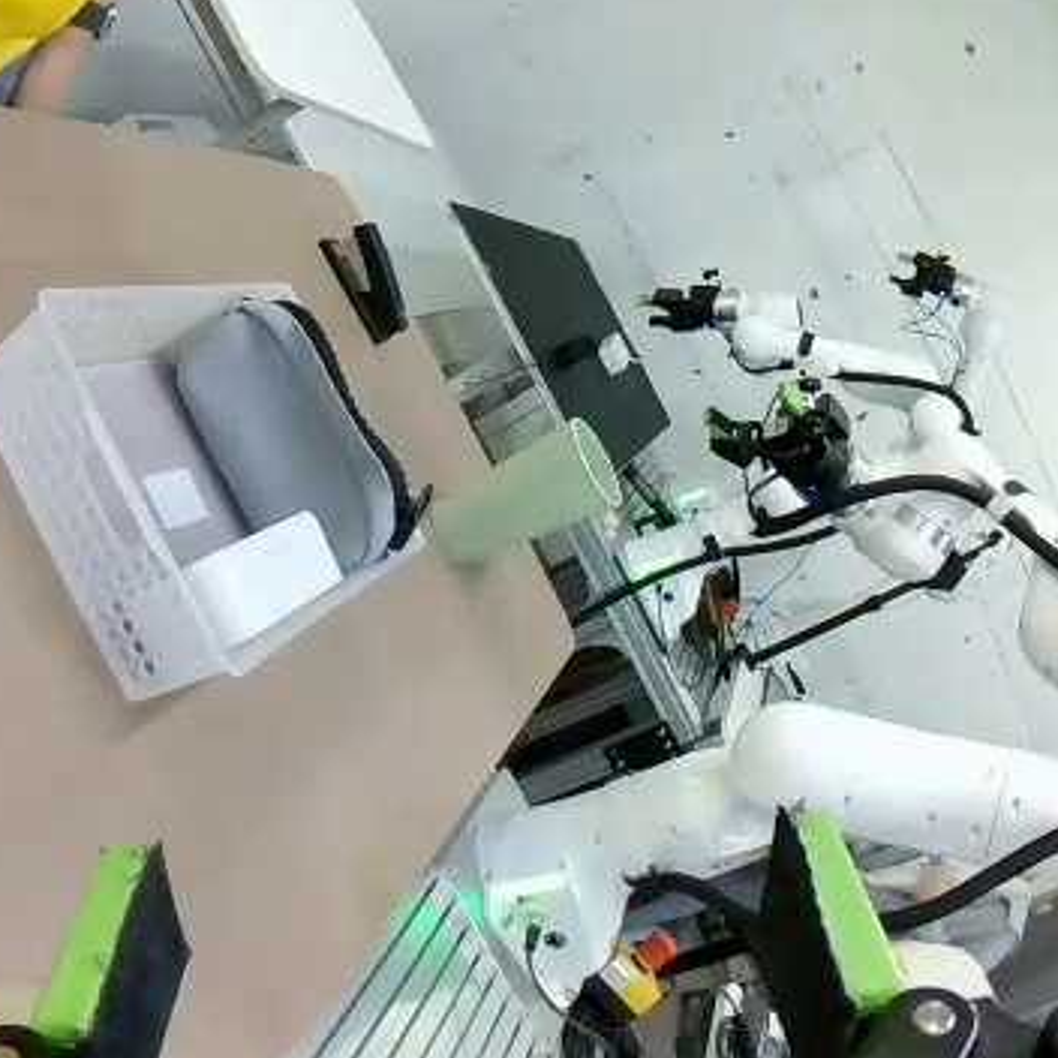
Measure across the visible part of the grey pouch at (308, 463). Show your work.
Physical span ≈ 18.6 cm
Endpoints: (214, 318), (371, 560)
Span in the image = √((371 - 214)² + (560 - 318)²) = 288 px
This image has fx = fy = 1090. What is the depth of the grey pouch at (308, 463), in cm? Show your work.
Distance from the camera = focal length × physical span / span in the image = 1090 × 18.6 / 288 = 70.4 cm
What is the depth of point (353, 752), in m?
0.72
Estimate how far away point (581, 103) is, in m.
2.84
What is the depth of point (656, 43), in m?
2.71
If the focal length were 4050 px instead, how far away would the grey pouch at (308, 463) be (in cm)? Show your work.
Distance from the camera = focal length × physical span / span in the image = 4050 × 18.6 / 288 = 261.6 cm
